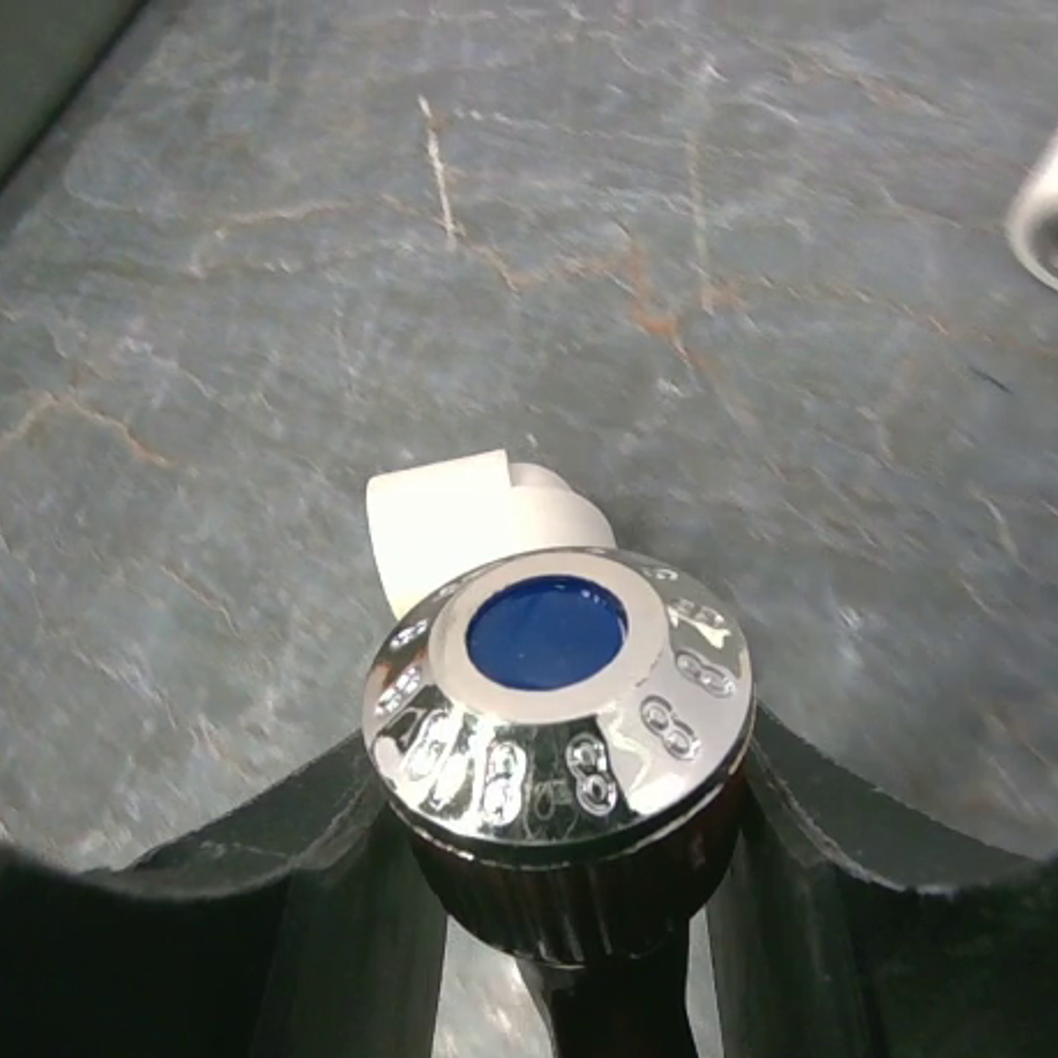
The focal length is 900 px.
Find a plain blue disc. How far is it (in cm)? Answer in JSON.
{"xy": [545, 632], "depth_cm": 9.0}
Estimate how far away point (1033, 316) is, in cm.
20.2
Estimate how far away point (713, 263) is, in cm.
23.8
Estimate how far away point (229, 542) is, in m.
0.272
